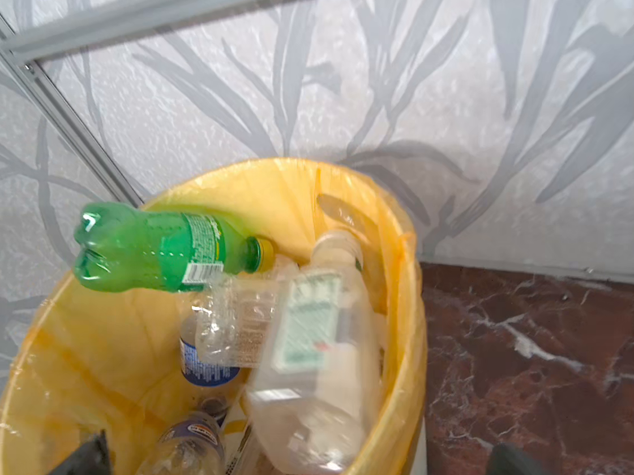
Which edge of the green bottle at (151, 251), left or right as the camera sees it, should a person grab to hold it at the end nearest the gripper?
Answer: right
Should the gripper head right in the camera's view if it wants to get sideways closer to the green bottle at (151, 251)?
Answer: no
